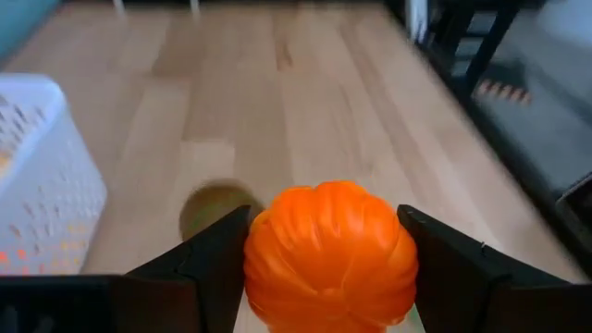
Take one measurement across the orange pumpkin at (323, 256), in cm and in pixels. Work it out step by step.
True size ≈ 4.7 cm
Endpoints: (244, 256), (416, 256)
Apparent size = 416 - 244 = 172 px
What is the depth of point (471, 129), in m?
0.294
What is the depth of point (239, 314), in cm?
16.9
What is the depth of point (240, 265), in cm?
8.8
